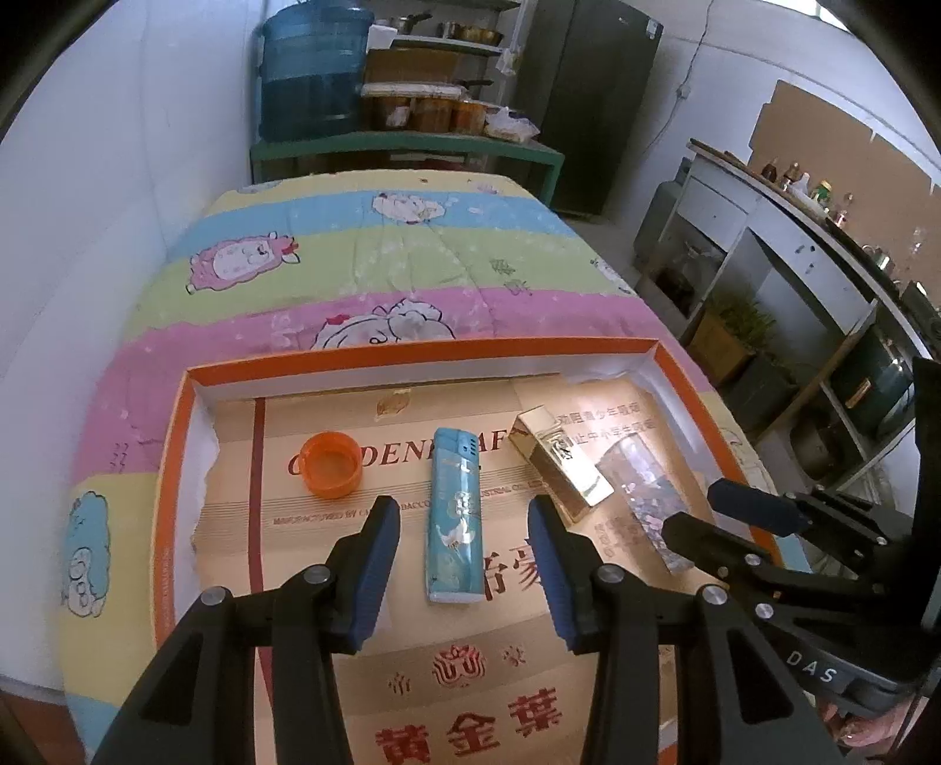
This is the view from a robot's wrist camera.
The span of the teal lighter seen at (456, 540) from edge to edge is 2.2 centimeters.
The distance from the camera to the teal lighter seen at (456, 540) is 14.0 centimeters.
